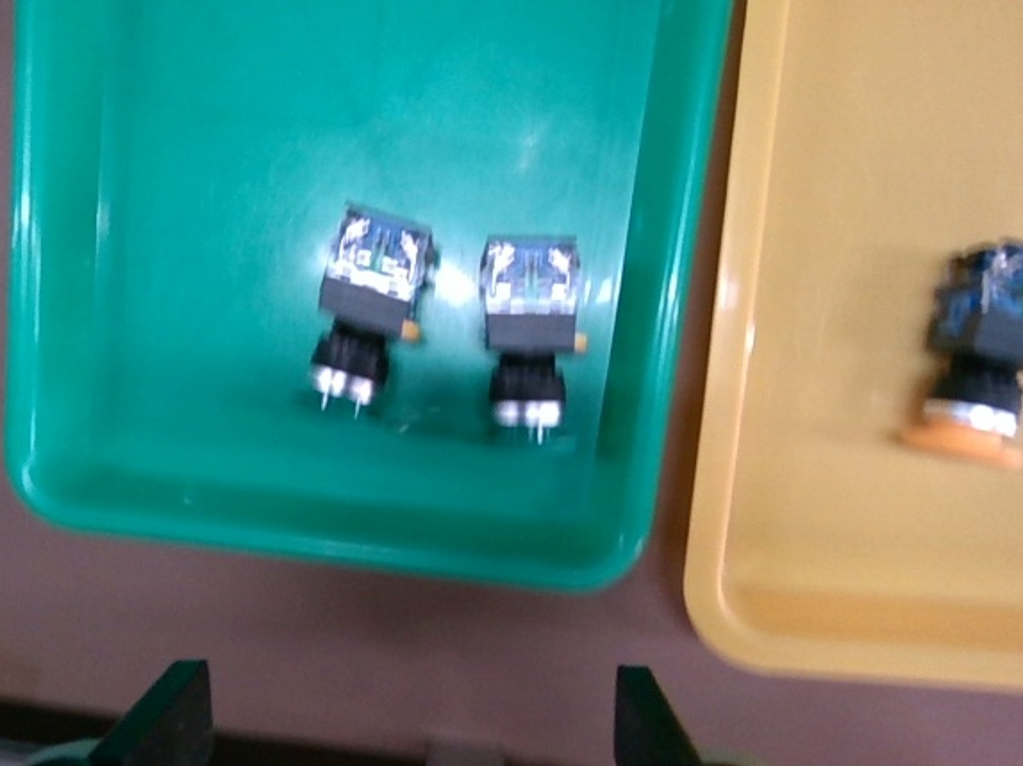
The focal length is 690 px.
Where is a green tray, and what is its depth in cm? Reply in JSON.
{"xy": [200, 138], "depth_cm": 27.1}
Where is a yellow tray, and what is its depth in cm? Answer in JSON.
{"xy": [850, 554], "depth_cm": 28.7}
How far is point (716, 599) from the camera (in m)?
0.262
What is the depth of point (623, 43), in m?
0.262
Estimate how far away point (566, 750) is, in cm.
30.2
